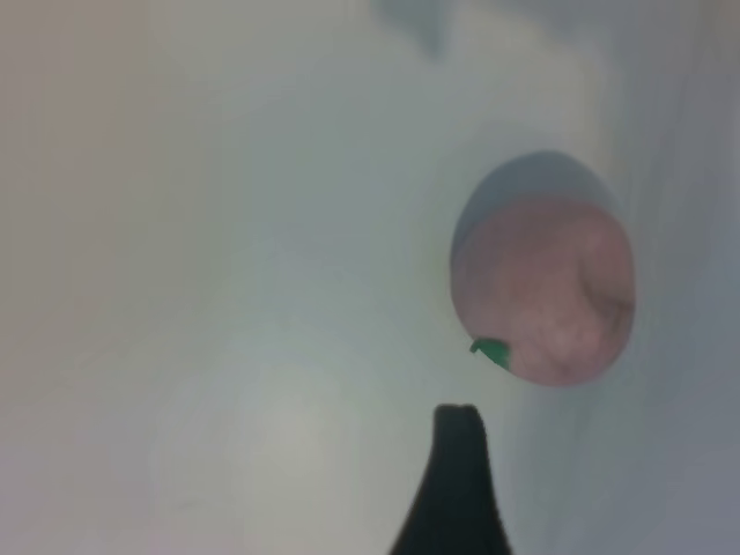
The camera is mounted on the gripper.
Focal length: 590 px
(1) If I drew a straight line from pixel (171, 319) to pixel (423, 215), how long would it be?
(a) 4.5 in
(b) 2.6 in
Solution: a
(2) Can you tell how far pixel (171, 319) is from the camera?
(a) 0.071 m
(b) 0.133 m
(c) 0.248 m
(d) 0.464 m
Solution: c
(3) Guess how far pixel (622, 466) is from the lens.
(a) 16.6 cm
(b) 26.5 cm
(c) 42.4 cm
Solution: b
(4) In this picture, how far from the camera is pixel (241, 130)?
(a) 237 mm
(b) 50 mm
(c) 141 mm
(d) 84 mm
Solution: a
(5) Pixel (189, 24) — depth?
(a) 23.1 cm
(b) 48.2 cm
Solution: a
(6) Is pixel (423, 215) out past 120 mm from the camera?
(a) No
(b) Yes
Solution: b
